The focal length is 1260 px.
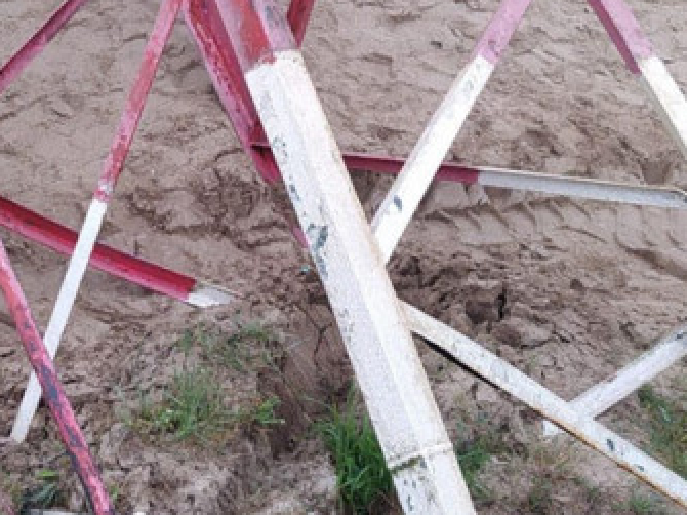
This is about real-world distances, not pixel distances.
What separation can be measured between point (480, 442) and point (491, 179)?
0.72m

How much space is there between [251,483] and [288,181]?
39.1 inches

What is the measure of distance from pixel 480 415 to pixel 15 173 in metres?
1.54

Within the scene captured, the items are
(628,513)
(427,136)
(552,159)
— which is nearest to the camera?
(427,136)

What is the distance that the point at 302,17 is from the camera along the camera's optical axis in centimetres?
326

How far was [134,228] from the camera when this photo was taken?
11.9ft

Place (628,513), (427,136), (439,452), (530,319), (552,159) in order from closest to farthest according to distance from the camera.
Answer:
(439,452)
(427,136)
(628,513)
(530,319)
(552,159)

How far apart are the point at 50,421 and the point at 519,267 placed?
1559mm

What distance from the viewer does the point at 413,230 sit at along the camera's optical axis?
154 inches

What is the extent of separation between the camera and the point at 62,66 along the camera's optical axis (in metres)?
4.02

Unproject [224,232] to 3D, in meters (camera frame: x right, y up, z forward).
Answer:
(-0.35, 0.07, 3.69)

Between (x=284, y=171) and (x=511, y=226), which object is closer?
(x=284, y=171)

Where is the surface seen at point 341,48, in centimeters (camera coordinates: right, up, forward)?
(-1, 74, 447)

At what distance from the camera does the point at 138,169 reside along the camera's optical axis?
378cm

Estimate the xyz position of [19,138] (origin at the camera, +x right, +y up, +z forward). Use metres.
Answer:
(-0.98, 0.36, 3.75)

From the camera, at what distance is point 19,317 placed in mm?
2321

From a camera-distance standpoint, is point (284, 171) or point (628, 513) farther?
point (628, 513)

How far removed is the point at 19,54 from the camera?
3142 mm

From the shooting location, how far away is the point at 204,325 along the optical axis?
3.10 meters

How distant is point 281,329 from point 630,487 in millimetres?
886

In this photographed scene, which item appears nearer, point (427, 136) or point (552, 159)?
point (427, 136)

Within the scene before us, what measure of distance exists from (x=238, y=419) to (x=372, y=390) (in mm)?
964

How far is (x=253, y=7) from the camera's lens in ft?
6.85
